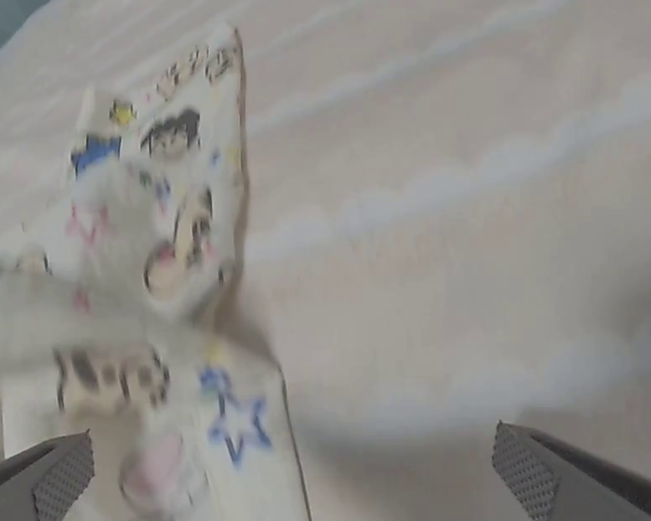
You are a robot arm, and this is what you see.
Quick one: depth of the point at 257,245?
~18.4 centimetres

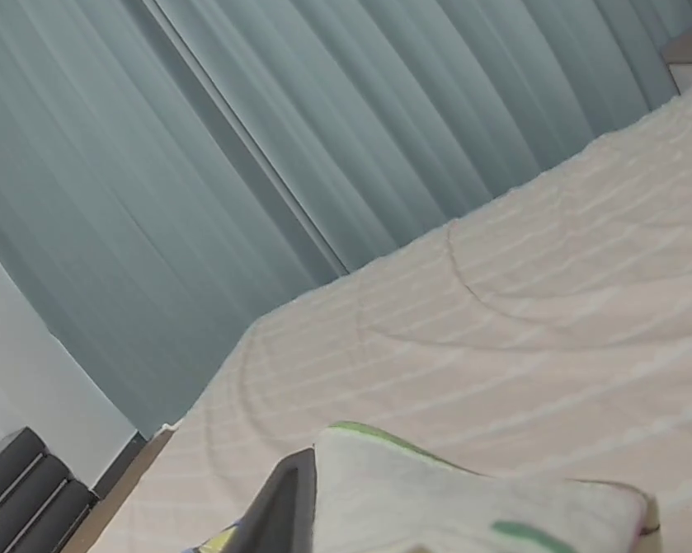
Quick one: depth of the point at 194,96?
~137.1 centimetres

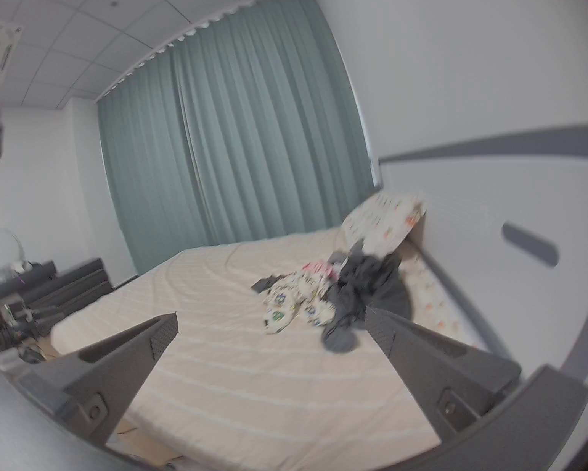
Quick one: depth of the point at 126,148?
~187.2 centimetres

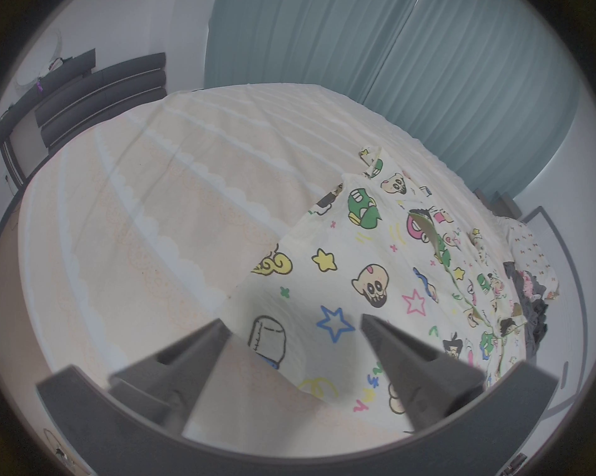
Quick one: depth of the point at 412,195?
~23.0 centimetres

